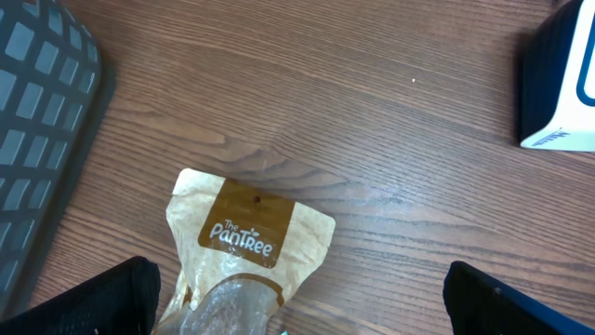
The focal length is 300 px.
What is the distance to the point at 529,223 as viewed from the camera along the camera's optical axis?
285mm

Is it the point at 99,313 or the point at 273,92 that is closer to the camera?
the point at 99,313

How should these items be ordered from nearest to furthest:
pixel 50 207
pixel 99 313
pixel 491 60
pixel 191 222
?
pixel 99 313
pixel 191 222
pixel 50 207
pixel 491 60

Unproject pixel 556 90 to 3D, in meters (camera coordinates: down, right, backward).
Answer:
(-0.062, 0.207, -0.240)

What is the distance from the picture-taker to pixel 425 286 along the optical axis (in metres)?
0.28

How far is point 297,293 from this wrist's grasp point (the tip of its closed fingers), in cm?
21.1

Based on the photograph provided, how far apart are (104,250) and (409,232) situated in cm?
30.3

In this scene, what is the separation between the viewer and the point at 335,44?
0.32 metres

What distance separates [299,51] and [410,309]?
278 millimetres

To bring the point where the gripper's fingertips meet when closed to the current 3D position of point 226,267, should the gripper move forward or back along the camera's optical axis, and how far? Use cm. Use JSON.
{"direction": "forward", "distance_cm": 15.0}

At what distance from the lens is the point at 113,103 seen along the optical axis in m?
0.32

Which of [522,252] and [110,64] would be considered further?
[110,64]

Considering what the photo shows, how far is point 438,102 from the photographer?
0.998 feet

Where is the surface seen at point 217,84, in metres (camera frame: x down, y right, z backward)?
(-0.088, -0.086, -0.318)

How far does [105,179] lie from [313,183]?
21.5 centimetres

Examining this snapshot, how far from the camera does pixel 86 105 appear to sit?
278mm

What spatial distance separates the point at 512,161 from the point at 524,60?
0.10 meters

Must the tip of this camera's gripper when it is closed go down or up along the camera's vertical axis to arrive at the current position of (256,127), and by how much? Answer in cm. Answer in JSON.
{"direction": "up", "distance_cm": 7.6}

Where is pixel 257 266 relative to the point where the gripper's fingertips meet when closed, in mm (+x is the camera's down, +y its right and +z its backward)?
(46, -32, -151)

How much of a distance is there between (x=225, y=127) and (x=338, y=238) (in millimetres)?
160

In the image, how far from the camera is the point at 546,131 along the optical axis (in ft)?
0.83

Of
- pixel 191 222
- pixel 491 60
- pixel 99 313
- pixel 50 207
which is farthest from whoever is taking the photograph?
pixel 491 60

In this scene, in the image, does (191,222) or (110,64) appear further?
(110,64)

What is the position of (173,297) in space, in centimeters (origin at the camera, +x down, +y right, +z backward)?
(12.4, -12.0, -28.8)

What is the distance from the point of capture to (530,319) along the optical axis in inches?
2.42

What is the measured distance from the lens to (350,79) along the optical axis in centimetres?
31.2

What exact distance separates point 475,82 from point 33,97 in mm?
386
